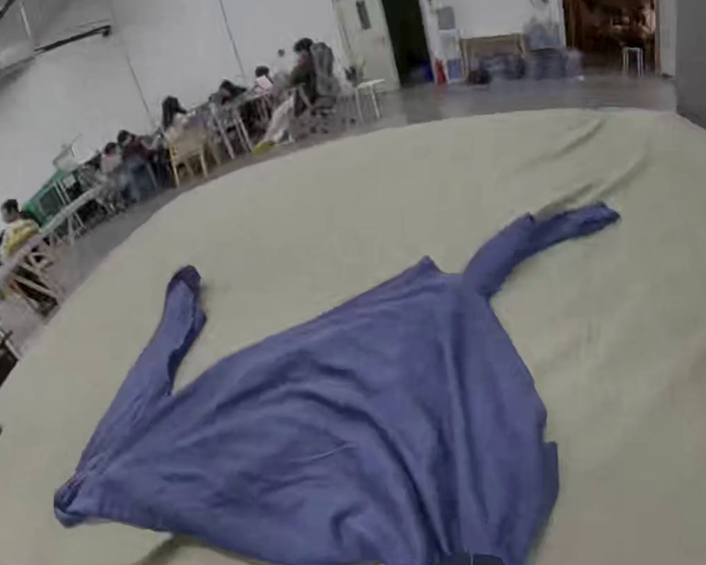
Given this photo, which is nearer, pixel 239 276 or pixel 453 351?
pixel 453 351

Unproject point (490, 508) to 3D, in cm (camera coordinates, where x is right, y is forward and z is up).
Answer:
(8.6, 21.9, -14.7)

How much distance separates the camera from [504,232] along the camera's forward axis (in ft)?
1.555

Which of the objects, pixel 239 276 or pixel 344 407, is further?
pixel 239 276

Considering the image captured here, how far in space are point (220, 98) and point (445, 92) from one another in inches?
138.24

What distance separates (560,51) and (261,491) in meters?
6.441

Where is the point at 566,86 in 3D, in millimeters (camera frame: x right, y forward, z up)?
(2537, 4463, 2781)

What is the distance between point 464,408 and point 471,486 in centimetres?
6.7

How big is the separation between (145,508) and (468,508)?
0.315 meters

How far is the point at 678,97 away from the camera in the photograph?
888mm

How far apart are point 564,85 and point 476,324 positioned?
18.713 feet

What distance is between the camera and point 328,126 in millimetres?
4926

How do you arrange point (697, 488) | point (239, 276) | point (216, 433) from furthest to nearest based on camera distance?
point (239, 276) > point (216, 433) > point (697, 488)

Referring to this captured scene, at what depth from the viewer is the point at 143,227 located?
150.6 cm

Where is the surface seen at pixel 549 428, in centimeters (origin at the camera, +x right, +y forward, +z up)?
(14.7, 25.9, -10.8)

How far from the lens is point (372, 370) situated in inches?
14.23

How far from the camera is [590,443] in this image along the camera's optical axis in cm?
23.5

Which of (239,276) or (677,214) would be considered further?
(239,276)

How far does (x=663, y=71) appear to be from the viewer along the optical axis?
179.31 inches

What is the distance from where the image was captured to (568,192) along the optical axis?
574 millimetres

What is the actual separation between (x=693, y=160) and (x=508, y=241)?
0.542m

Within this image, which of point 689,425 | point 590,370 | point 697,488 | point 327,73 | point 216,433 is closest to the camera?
point 697,488

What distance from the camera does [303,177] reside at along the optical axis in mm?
1101
